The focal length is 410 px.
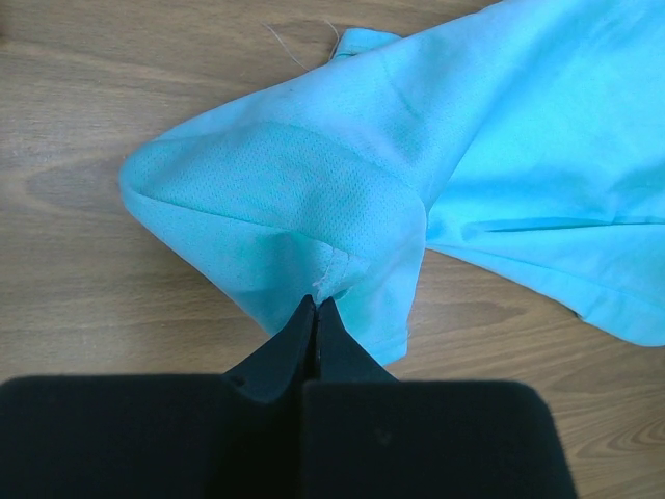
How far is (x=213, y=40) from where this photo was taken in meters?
0.183

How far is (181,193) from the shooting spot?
16.1 centimetres

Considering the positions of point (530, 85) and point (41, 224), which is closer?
point (41, 224)

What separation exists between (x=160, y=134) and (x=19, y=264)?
0.082m

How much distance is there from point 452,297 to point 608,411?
7.81 inches

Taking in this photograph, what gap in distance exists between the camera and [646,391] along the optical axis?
1.133 ft

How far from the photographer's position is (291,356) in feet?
0.297

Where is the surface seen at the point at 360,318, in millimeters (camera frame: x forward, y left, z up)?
(184, -11, -29)

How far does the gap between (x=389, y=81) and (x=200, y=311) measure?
14.3 centimetres

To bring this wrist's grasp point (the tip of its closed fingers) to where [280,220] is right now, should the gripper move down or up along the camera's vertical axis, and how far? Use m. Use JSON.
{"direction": "up", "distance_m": 0.032}

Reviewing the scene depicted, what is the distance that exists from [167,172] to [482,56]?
155 mm

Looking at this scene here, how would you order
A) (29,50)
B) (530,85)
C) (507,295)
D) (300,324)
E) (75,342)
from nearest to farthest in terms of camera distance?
(300,324)
(29,50)
(75,342)
(530,85)
(507,295)

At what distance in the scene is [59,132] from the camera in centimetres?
17.0

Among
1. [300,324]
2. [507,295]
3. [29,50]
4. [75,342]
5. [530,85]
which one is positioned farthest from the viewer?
[507,295]

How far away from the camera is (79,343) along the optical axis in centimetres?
18.7

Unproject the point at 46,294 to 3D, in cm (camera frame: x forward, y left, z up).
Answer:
(17.9, 12.8, -1.8)

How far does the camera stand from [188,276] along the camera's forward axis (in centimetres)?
19.9

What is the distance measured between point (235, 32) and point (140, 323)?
144 mm

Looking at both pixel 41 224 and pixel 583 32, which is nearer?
pixel 41 224

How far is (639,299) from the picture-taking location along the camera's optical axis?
1.012 ft

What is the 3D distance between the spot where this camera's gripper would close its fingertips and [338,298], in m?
0.013

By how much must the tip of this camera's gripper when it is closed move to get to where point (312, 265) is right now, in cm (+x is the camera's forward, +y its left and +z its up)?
(0.6, 0.2, 1.5)

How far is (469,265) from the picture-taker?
25.5cm

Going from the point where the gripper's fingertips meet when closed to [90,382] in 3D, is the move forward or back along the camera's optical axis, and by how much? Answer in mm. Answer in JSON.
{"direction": "back", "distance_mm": 115}

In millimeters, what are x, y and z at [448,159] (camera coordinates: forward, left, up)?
(188, -52, 44)

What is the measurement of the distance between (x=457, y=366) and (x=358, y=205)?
0.159 metres

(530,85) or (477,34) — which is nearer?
(477,34)
